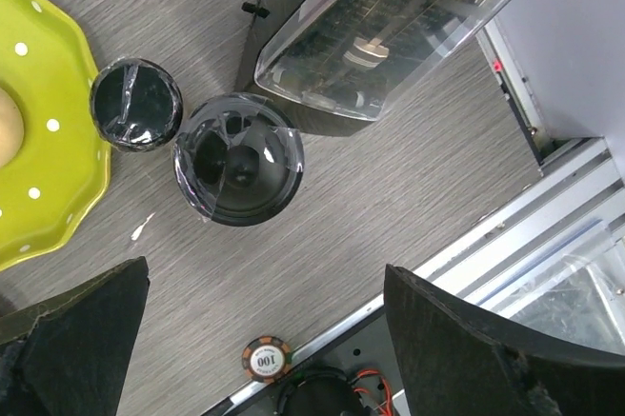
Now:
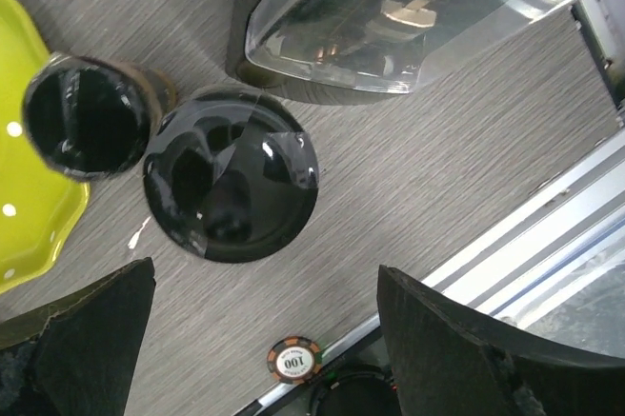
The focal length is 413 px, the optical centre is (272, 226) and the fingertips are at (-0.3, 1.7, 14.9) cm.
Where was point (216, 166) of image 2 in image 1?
[230, 146]
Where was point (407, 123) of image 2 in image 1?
[374, 155]
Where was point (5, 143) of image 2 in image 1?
[41, 137]
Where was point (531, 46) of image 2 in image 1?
[471, 105]
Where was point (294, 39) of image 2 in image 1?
[291, 71]
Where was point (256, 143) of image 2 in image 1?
[261, 132]
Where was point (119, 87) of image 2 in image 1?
[166, 82]
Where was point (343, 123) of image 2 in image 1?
[323, 150]
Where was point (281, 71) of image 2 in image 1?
[280, 94]
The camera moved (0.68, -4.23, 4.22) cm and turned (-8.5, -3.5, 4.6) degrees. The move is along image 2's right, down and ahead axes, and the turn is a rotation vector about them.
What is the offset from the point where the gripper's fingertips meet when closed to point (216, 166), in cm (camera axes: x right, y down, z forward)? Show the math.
Match in image 1: (230, 146)
Lens distortion: small
With the camera's turn undone = (230, 146) rotated by (8.5, 3.5, -4.6) degrees = (245, 83)
Parallax in y = 83 - 166 = -83 px
Pixels from centre = 83 - 226 = -143 px
Depth = (focal length · move down - pixels from centre · move ahead) / parallax = (413 · (-4.23) - (-143) · 4.22) / (-83) = (-1746.99 - (-603.46)) / (-83) = -1143.53 / (-83) = 13.8 cm
Right of the camera = (x - centre x) · depth / focal length = (216 - 272) · 13.8 / 413 = -1.9 cm
Down from the camera = (y - centre y) · depth / focal length = (166 - 226) · 13.8 / 413 = -2.0 cm
From the fingertips = (right, down, depth) - fingertips = (-1.9, -2.0, 13.8) - (-0.3, 1.7, 14.9) = (-1.6, -3.7, -1.1) cm
Between the fingers? no
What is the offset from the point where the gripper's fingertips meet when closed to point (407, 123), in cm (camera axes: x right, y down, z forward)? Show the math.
Match in image 1: (374, 155)
Lens distortion: small
With the camera's turn undone = (374, 155) rotated by (8.5, 3.5, -4.6) degrees = (397, 78)
Parallax in y = 78 - 123 = -45 px
Pixels from centre = 78 - 226 = -148 px
Depth = (focal length · move down - pixels from centre · move ahead) / parallax = (413 · (-4.23) - (-148) · 4.22) / (-45) = (-1746.99 - (-624.56)) / (-45) = -1122.43 / (-45) = 24.9 cm
Right of the camera = (x - centre x) · depth / focal length = (407 - 272) · 24.9 / 413 = 8.1 cm
Down from the camera = (y - centre y) · depth / focal length = (123 - 226) · 24.9 / 413 = -6.2 cm
From the fingertips = (right, down, depth) - fingertips = (8.1, -6.2, 24.9) - (-0.3, 1.7, 14.9) = (8.4, -7.9, 10.0) cm
Between the fingers? no
